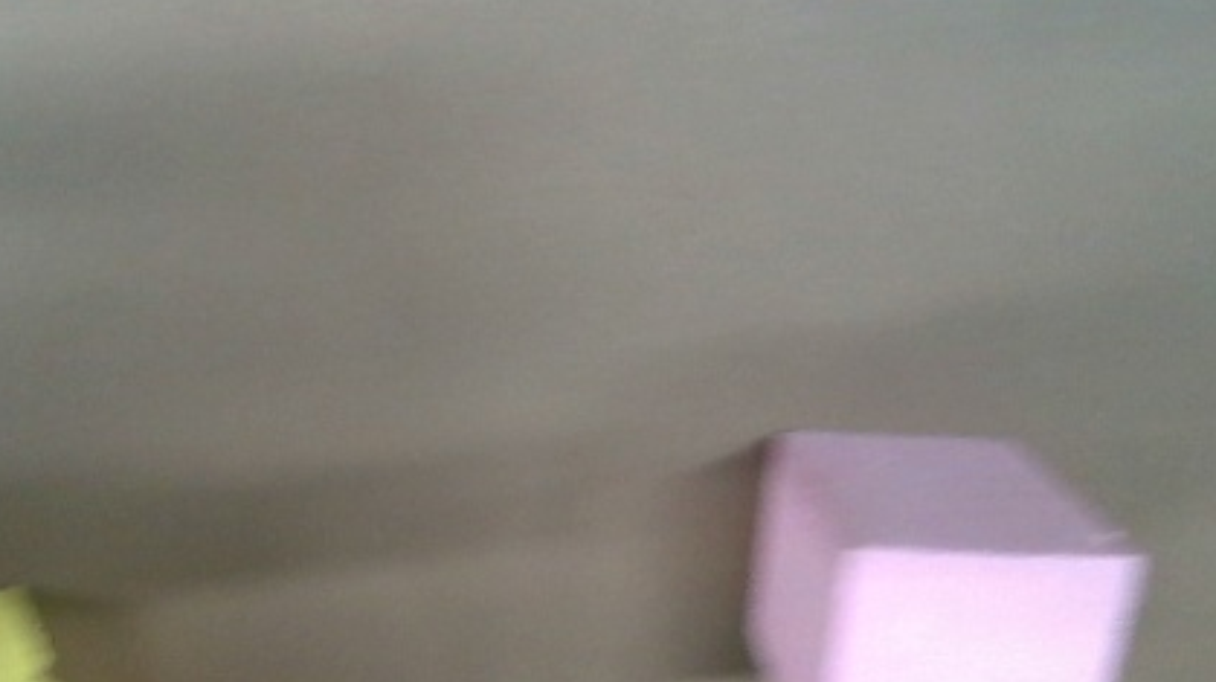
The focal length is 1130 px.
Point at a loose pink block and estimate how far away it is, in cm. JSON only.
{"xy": [947, 622], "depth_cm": 23.4}
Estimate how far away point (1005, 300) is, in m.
0.27
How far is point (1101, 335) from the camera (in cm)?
27.8
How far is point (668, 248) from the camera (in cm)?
27.0
